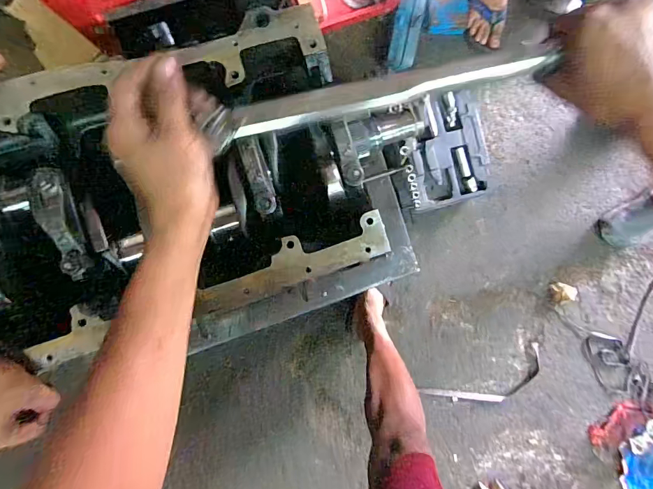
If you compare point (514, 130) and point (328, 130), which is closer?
point (328, 130)

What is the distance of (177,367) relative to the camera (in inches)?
12.84

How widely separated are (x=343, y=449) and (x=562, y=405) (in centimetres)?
65.8

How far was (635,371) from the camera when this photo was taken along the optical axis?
1.224 m

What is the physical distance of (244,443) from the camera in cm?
115.7

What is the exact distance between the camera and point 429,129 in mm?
1033

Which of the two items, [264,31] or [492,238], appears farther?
[492,238]

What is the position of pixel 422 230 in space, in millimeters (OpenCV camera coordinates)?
(264, -43, 1094)

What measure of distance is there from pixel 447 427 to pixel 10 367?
3.462ft

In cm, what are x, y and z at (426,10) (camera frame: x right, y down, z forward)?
(26.4, -61.6, 98.9)

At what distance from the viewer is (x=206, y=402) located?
113.8 centimetres

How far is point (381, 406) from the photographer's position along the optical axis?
76.1cm

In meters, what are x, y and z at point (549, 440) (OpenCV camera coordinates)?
(0.657, 0.566, 1.220)

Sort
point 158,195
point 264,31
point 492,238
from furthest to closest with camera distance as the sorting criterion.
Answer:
point 492,238 → point 264,31 → point 158,195

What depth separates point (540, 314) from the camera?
3.874 feet

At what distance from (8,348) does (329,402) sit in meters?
0.857

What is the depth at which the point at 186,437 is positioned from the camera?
1.125 metres

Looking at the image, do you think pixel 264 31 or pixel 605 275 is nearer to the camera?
pixel 264 31

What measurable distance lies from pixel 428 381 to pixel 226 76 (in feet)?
3.271

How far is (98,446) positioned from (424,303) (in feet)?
3.126

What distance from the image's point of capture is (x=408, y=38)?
980mm

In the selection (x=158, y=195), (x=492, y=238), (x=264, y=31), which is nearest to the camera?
(x=158, y=195)

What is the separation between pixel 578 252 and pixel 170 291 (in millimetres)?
1222
